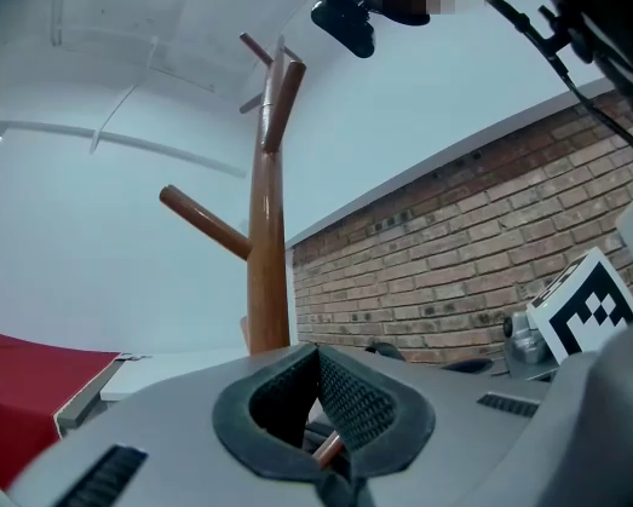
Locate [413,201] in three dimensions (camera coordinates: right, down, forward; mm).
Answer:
(418, -227, 723)

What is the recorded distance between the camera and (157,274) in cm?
84.6

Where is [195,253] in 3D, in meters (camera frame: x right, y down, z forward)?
(-0.764, -0.003, 1.030)

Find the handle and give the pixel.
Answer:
[327,444]

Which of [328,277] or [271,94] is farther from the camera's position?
[328,277]

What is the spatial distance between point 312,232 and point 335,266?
0.259m

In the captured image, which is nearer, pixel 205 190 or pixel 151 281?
pixel 151 281

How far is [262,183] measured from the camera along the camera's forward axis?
0.158m

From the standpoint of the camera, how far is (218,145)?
1.309m

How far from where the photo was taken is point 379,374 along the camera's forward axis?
0.220ft

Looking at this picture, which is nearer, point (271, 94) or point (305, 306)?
point (271, 94)

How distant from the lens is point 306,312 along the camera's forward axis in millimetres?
1147

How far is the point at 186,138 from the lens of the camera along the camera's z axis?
3.694ft

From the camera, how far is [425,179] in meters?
0.686

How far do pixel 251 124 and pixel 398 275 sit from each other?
1975 millimetres

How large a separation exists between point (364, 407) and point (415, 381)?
2.5 centimetres

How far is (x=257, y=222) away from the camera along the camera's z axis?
0.146m

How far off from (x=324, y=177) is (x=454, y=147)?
0.643 metres
